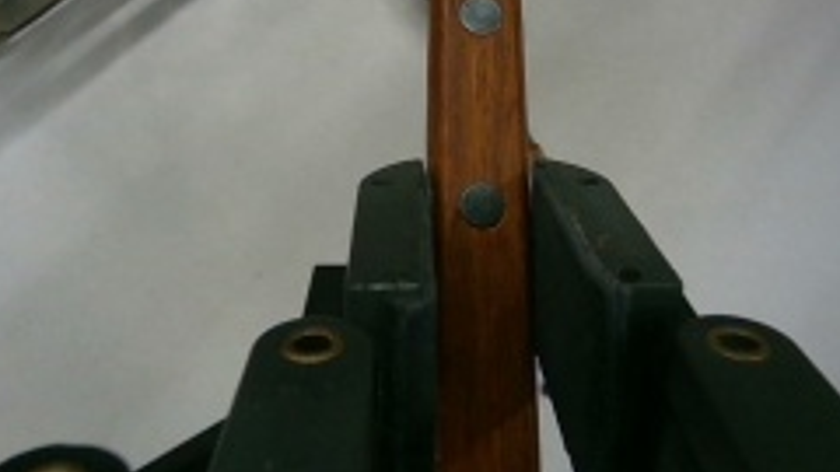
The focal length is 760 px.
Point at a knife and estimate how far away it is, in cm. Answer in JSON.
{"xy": [481, 155], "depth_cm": 8.9}
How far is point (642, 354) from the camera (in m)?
0.070
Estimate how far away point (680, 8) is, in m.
0.252
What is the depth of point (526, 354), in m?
0.085
